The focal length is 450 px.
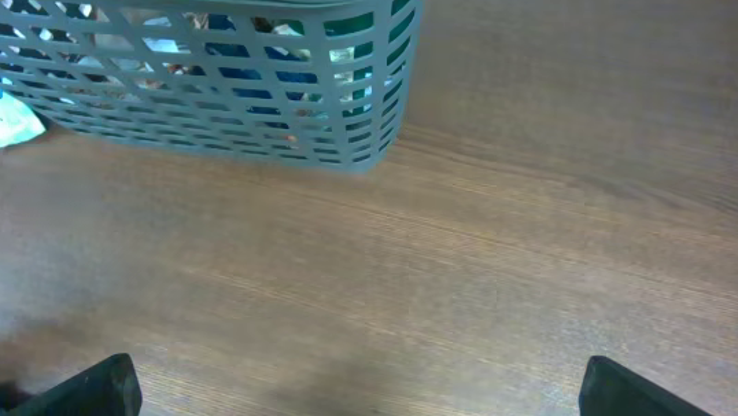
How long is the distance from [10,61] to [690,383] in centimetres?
57.3

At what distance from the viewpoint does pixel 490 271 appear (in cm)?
40.8

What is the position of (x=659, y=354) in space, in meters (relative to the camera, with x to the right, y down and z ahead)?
(0.244, 0.124, 0.374)

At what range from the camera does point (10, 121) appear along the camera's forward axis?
0.47m

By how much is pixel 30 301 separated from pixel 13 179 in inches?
5.68

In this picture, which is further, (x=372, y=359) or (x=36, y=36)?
(x=372, y=359)

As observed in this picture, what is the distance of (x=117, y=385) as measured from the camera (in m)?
0.09

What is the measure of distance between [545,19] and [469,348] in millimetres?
368

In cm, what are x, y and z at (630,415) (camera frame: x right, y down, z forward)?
(4.6, 3.7, 7.8)

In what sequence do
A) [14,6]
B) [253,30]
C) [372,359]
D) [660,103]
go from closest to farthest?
1. [253,30]
2. [14,6]
3. [372,359]
4. [660,103]

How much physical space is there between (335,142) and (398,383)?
8.31 inches

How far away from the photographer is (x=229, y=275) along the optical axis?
422mm

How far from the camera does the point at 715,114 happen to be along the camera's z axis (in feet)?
1.47

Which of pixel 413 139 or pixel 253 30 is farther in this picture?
pixel 413 139

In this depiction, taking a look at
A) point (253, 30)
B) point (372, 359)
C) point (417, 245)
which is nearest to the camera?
point (253, 30)

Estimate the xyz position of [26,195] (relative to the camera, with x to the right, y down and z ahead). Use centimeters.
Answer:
(-36.7, -1.3, 46.7)

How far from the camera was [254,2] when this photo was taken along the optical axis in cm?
19.4

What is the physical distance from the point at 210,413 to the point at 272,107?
0.27 meters

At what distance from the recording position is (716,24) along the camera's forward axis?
1.592 ft

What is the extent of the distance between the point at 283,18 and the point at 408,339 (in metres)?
0.28

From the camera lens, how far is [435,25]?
1.669 ft

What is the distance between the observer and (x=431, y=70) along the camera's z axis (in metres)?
0.49

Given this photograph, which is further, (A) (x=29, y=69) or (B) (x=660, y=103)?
(B) (x=660, y=103)
